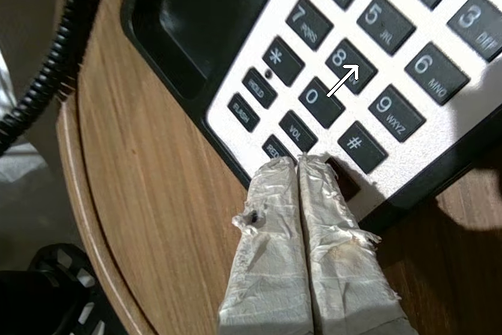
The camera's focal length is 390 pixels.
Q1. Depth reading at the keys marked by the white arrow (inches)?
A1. Around 5in.

